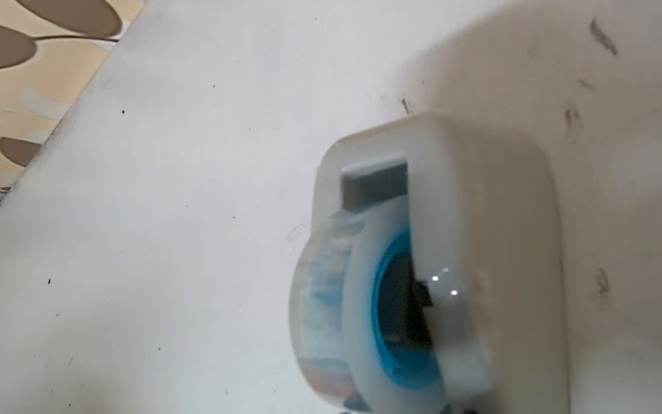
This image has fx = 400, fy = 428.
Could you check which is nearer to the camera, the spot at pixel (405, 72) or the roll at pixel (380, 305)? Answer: the roll at pixel (380, 305)
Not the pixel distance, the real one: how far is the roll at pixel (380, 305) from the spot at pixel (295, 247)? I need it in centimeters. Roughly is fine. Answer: 12 cm
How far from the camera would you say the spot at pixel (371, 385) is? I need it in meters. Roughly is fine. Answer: 0.08 m
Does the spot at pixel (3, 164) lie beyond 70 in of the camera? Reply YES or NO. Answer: NO
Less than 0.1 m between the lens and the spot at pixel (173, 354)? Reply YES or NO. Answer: NO
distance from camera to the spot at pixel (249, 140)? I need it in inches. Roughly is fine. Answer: 9 in
